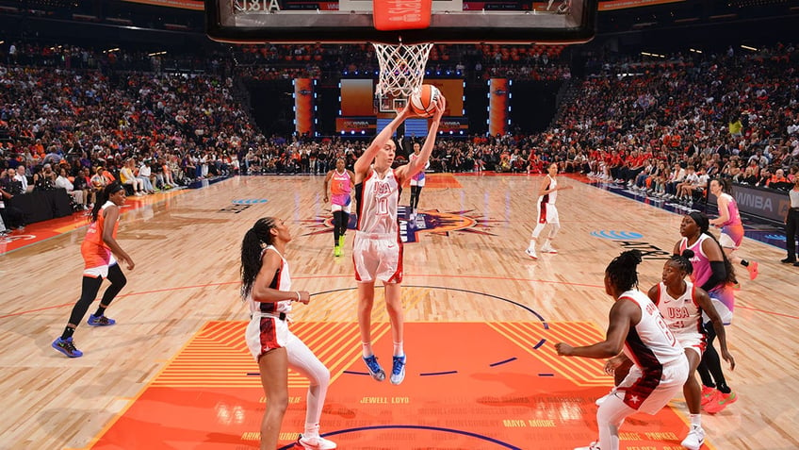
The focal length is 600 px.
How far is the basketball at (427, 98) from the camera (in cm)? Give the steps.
Edge pixels: (425, 83), (425, 117)
Actual size ≈ 23.7 cm
Apparent size = 117 - 83 = 34 px
Depth = focal length · actual size / apparent size = 600 · 23.7 / 34 = 418.2 cm
